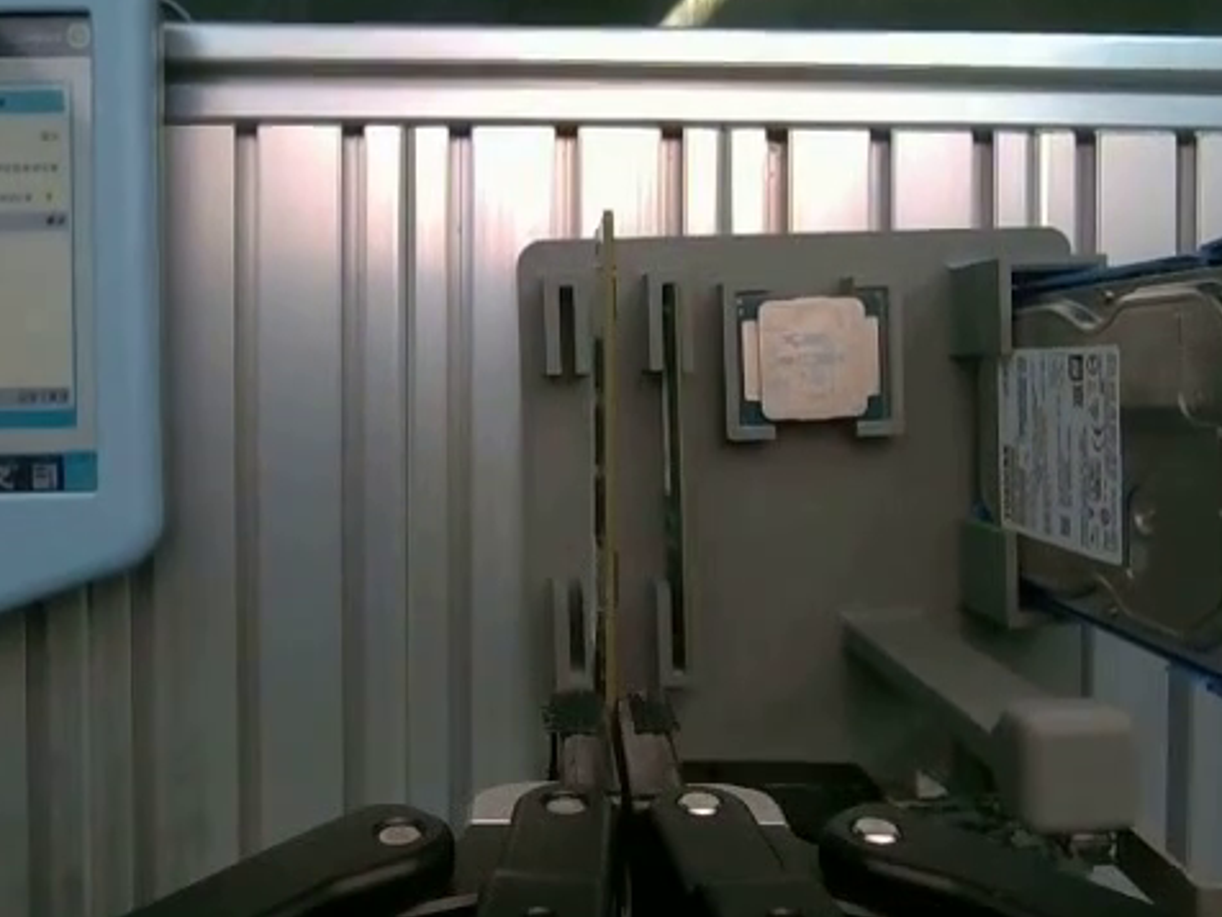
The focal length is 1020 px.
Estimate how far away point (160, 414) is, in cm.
34.8
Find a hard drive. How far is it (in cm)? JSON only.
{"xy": [1166, 473], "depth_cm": 26.1}
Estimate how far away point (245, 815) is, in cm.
37.7
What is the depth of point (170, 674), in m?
0.376
